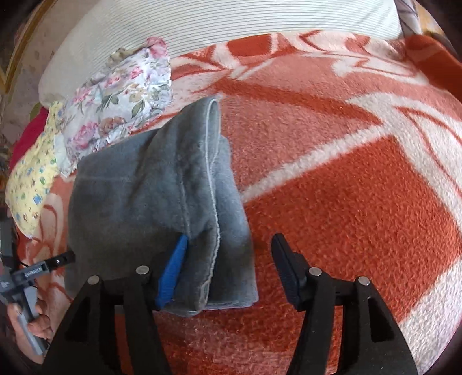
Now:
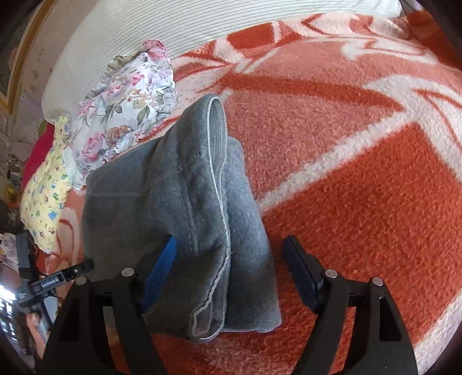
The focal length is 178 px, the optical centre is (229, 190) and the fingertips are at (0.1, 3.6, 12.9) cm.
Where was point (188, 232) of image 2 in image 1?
[181, 215]
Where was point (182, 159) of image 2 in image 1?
[180, 150]
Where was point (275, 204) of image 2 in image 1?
[255, 196]
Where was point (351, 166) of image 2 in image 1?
[325, 168]
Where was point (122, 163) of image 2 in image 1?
[116, 151]
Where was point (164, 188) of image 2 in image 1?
[161, 175]
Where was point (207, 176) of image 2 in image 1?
[203, 165]
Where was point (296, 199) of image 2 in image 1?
[274, 193]
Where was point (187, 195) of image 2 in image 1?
[182, 182]
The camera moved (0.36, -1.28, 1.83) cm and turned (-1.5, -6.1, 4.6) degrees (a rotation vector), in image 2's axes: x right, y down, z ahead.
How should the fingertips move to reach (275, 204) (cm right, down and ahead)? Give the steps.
Match in image 1: (255, 196)
Lens distortion: small
Without the rotation = (255, 196) rotated by (1.5, 6.1, -4.6) degrees = (275, 188)
Parallax in y = 188 - 204 = -16 px
Pixels from centre = 188 - 190 = -2 px
Depth = (focal length * move down - pixels from centre * move ahead) / parallax = (178 * (-1.28) - (-2) * 1.83) / (-16) = (-227.84 - (-3.66)) / (-16) = -224.18 / (-16) = 14.0 cm
Right of the camera ~ 3.8 cm
Down from the camera ~ 1.1 cm
Offset = (right, down, depth) - fingertips = (3.8, 1.1, 14.0) - (0.1, 3.6, 12.9) = (3.7, -2.5, 1.1) cm
If I closed now, would that point be between the fingertips? no
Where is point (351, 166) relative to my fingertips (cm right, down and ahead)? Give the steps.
Match in image 1: (325, 168)
Lens distortion: noticeable, but triangulation still works here
Without the rotation = (325, 168) rotated by (1.5, 6.1, -4.6) degrees = (349, 153)
Parallax in y = 153 - 166 = -13 px
Pixels from centre = 153 - 190 = -37 px
Depth = (focal length * move down - pixels from centre * move ahead) / parallax = (178 * (-1.28) - (-37) * 1.83) / (-13) = (-227.84 - (-67.71)) / (-13) = -160.13 / (-13) = 12.3 cm
Right of the camera ~ 10.3 cm
Down from the camera ~ -2.0 cm
Offset = (right, down, depth) - fingertips = (10.3, -2.0, 12.3) - (0.1, 3.6, 12.9) = (10.2, -5.6, -0.6) cm
If I closed now, would that point be between the fingertips? no
